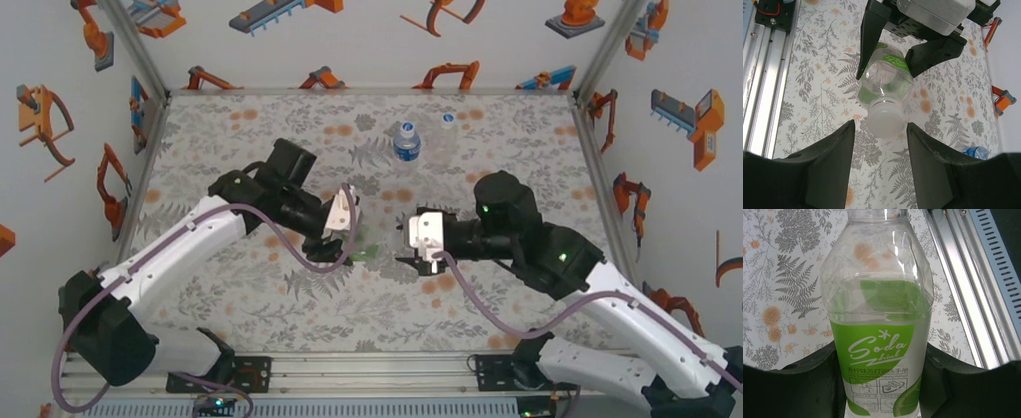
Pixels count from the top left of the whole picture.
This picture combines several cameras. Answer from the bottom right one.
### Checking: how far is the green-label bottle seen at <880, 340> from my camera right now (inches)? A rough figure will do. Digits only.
3

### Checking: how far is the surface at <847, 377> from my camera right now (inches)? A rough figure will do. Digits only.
4

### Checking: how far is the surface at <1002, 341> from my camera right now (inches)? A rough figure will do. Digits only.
12

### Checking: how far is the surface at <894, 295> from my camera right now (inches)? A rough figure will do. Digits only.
3

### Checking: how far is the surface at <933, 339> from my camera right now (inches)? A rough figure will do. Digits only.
13

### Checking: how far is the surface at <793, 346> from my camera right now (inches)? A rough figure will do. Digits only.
14

